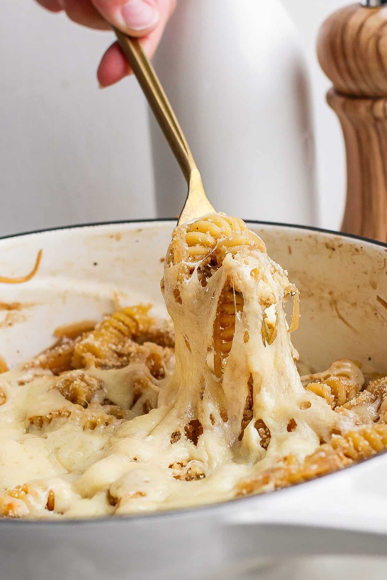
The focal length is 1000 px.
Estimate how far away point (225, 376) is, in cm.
45.5
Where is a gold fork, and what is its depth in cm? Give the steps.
Pixel: (167, 126)
Edges: (113, 26), (203, 214)
Size in pixels = sqrt((203 - 113)^2 + (214 - 26)^2) = 208 px
True size: about 11.5 cm
Depth = focal length * true size / size in pixels = 1000 * 11.5 / 208 = 55.3 cm
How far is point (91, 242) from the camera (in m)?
0.58
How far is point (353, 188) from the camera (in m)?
0.66
